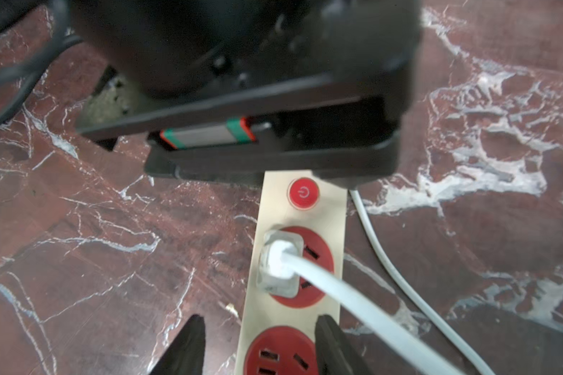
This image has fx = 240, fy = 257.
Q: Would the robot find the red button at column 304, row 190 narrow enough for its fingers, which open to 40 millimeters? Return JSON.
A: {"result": true}
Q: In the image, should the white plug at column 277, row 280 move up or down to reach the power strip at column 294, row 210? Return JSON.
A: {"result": "up"}
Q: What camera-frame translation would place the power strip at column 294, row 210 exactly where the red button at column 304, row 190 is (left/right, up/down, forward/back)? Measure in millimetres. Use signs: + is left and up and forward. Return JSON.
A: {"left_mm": -6, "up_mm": 10, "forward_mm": 2}
